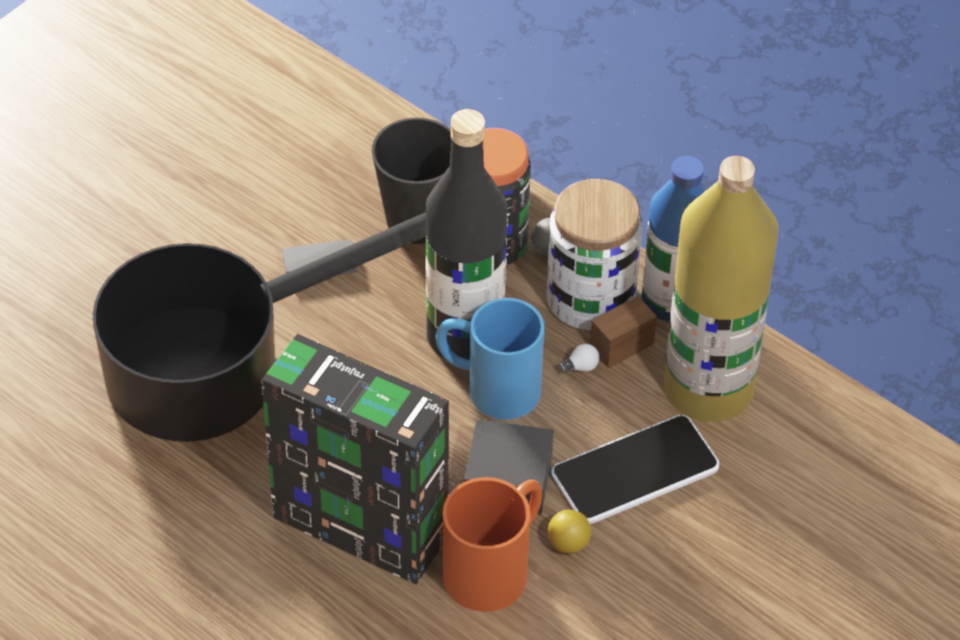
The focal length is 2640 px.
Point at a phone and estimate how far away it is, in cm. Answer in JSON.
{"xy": [635, 468], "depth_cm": 247.9}
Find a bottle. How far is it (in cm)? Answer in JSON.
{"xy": [464, 236], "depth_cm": 242.2}
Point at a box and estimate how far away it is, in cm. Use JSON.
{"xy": [357, 457], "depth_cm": 229.7}
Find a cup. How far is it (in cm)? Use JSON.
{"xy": [410, 165], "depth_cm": 266.7}
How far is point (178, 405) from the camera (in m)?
2.456
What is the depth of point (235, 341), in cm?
257.5
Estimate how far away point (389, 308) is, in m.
2.609
